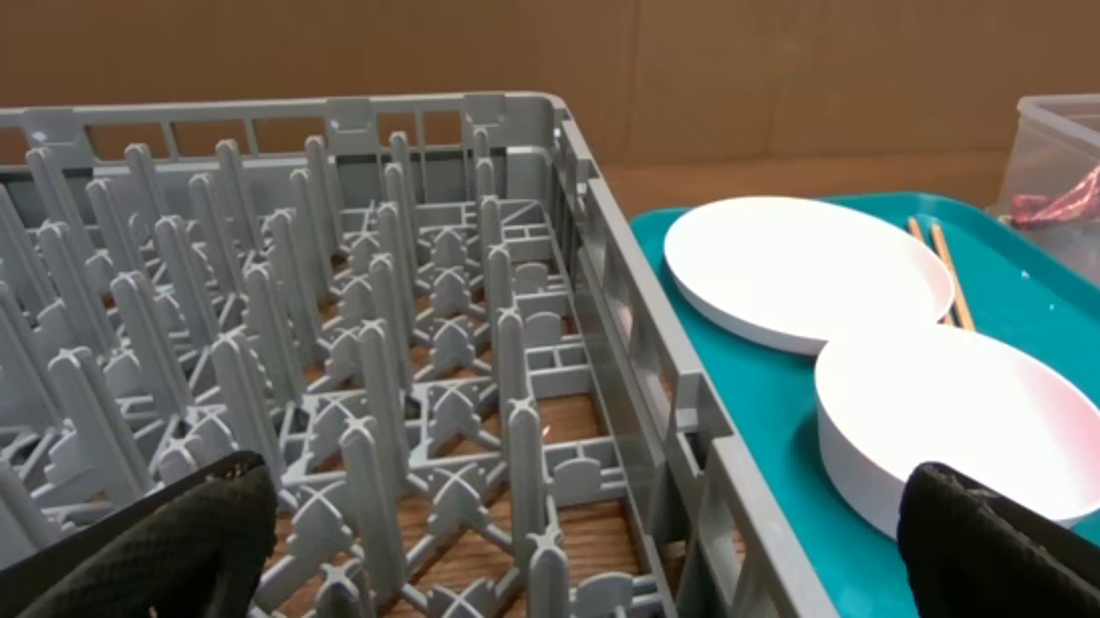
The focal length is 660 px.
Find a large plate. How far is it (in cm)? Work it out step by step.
Pixel: (810, 272)
Edges: (673, 276), (951, 276)
Apparent size = 951 - 673 = 278 px
Real size ≈ 18.0 cm
Distance from the camera = focal length × real size / apparent size = 660 × 18.0 / 278 = 42.7 cm
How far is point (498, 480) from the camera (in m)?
0.281
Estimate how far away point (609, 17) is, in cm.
55.3
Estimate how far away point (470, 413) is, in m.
0.307
